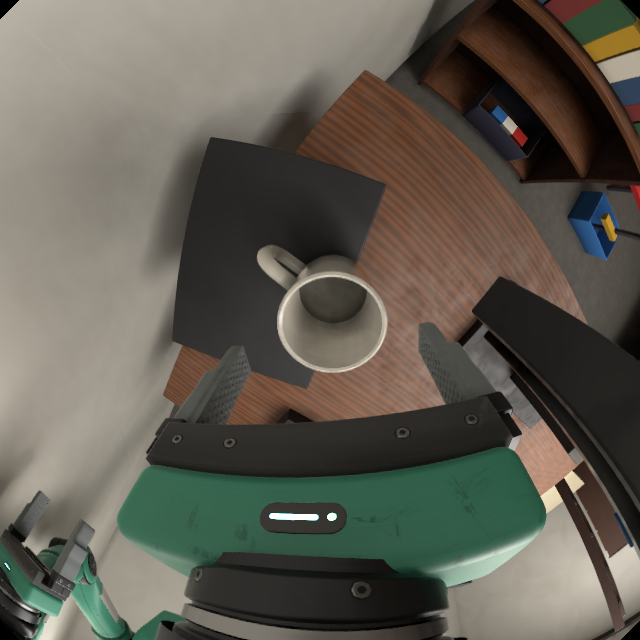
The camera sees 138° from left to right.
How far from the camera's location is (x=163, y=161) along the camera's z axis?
218 millimetres

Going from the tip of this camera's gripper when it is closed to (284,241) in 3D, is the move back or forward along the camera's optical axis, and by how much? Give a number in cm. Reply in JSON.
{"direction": "forward", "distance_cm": 7.8}

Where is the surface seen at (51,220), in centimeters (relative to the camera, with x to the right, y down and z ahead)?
(-21.3, -7.9, 12.1)

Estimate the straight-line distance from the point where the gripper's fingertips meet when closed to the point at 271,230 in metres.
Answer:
0.138

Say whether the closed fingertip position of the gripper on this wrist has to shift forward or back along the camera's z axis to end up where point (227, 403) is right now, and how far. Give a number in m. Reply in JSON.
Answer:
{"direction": "back", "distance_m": 0.033}

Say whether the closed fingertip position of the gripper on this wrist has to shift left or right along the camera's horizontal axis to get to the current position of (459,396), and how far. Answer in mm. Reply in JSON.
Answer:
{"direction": "right", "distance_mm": 49}

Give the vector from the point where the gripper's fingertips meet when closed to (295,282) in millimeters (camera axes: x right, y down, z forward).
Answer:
(-23, -44, 16)

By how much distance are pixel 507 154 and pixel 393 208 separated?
39.66 inches

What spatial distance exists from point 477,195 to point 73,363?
646 millimetres

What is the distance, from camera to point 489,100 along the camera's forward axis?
724 mm

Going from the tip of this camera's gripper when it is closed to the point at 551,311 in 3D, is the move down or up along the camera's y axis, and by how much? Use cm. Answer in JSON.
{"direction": "up", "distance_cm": 2.3}

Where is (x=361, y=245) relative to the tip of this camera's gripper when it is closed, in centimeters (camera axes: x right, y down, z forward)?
(3.2, -8.8, 7.6)

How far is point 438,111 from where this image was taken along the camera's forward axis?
32.36 inches

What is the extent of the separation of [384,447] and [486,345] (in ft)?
1.483

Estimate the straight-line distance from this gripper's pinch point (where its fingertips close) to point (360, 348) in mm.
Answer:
47

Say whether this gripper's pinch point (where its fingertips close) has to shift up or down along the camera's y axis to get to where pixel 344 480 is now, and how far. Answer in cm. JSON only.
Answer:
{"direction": "down", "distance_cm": 2.0}

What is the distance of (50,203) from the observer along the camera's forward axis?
0.111m

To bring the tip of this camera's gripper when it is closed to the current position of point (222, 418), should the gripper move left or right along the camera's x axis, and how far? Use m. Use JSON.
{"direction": "left", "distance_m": 0.057}

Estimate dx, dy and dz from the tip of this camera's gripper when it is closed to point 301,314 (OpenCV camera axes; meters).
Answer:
(-0.024, -0.023, 0.081)

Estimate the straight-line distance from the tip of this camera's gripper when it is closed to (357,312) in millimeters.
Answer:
104
